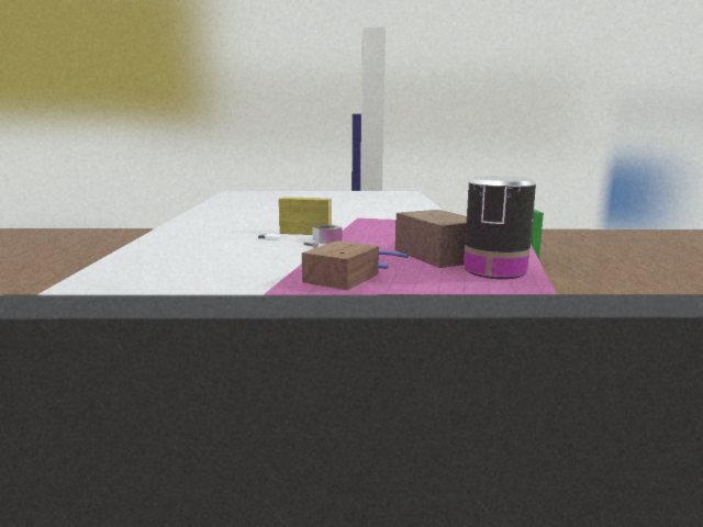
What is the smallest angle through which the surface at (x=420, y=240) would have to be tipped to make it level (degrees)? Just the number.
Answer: 90
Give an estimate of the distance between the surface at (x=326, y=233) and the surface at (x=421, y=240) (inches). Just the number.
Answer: 6
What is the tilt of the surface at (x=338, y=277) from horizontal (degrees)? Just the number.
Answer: 90
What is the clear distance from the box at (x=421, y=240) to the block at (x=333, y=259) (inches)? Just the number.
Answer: 3
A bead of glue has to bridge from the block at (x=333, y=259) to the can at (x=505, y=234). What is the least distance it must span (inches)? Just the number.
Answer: 4
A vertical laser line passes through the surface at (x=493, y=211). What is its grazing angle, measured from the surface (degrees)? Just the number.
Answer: 0
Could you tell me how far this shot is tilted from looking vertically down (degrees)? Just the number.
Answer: 76
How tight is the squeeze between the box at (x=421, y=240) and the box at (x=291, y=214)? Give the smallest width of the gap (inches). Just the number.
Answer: 6
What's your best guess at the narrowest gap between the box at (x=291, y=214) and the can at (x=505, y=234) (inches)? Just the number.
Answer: 10
